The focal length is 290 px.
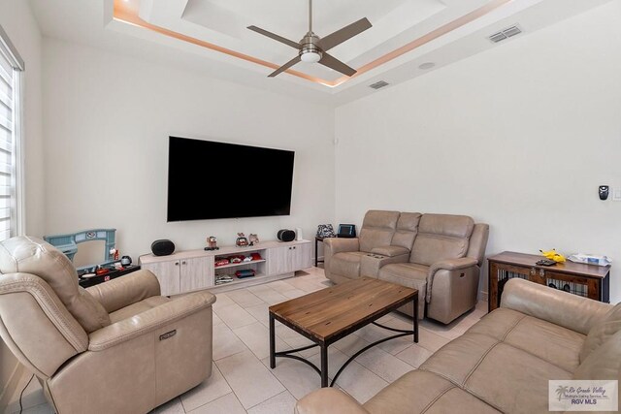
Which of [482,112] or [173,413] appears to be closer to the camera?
[173,413]

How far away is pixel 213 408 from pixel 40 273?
1190mm

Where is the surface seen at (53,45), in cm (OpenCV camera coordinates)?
(-263, -166, 293)

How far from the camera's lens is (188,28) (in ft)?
9.67

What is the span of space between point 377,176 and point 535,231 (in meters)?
2.14

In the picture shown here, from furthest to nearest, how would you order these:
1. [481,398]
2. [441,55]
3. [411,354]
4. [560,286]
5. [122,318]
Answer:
[441,55] → [560,286] → [411,354] → [122,318] → [481,398]

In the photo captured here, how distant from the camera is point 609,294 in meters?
2.56

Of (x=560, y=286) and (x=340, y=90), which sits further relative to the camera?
(x=340, y=90)

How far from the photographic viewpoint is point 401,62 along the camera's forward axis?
3.52 meters

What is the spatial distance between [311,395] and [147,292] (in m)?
1.79

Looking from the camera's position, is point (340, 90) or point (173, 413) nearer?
point (173, 413)

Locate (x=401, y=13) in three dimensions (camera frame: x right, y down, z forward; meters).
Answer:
(0.93, -1.99, 2.94)

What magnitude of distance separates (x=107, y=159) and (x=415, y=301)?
11.7 ft

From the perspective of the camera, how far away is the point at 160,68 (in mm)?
3531

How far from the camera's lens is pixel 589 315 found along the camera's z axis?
1630 millimetres

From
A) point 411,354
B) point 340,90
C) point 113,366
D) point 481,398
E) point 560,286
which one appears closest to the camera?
point 481,398

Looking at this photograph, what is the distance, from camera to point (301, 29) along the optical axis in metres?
3.34

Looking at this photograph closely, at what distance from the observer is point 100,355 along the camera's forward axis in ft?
4.59

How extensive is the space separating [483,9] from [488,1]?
25cm

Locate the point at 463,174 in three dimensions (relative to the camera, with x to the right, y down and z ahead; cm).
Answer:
(190, -41, 355)

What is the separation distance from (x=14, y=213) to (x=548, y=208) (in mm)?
4703

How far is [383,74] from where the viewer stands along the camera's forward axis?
12.5 feet

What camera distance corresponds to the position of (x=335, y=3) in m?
2.88
